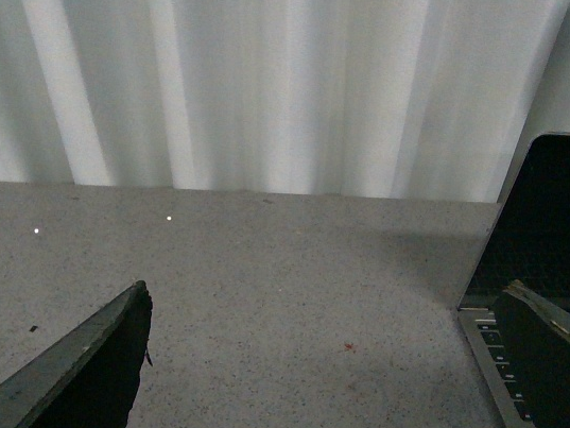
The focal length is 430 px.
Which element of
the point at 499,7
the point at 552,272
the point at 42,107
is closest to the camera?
the point at 552,272

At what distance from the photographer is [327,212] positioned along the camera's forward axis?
616 millimetres

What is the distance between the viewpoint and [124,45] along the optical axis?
0.55m

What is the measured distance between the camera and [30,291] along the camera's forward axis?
0.45 meters

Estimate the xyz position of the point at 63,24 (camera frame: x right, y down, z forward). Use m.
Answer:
(-0.276, -0.235, 0.520)

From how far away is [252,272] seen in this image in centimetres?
49.1

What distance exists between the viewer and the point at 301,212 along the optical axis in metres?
0.61

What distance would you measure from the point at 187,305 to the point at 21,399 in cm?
38.9

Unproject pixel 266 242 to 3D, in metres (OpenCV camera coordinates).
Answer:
(-0.023, 0.037, 0.545)

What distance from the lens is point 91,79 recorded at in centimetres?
56.4

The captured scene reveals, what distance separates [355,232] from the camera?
574 mm

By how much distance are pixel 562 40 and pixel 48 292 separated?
68.4cm

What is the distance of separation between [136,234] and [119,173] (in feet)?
0.49

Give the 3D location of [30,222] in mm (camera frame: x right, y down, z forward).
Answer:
(-341, 11, 563)

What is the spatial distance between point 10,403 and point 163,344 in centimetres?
35.4

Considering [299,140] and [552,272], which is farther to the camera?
[299,140]

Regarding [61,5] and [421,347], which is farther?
[61,5]

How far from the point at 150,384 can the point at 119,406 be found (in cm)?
30.4

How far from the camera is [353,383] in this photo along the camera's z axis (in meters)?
0.37

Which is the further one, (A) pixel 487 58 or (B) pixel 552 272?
(A) pixel 487 58

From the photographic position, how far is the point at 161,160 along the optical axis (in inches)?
25.50

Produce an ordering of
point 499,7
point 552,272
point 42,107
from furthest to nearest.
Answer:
point 42,107 → point 499,7 → point 552,272

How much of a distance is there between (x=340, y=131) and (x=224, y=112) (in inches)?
6.60
